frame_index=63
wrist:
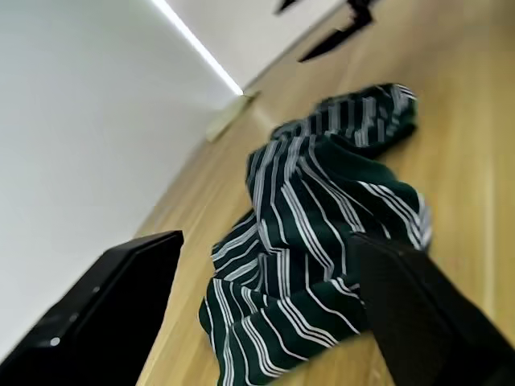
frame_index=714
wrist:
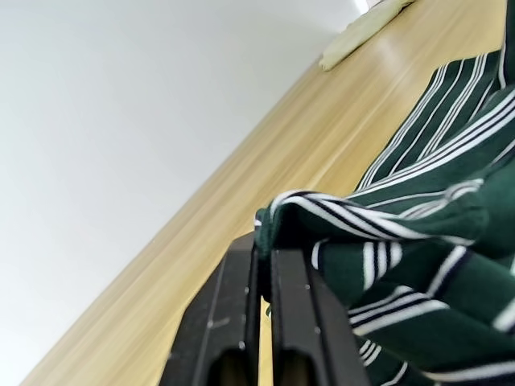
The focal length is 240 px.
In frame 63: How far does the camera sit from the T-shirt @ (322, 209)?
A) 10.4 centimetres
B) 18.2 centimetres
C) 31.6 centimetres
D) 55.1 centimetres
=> B
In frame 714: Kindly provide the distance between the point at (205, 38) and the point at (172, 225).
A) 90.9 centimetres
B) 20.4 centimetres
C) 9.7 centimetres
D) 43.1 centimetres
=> D
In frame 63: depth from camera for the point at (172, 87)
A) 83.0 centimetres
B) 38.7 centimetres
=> A
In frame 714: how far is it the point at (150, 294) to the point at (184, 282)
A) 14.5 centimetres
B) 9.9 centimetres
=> B
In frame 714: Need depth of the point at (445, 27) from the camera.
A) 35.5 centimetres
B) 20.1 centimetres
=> A
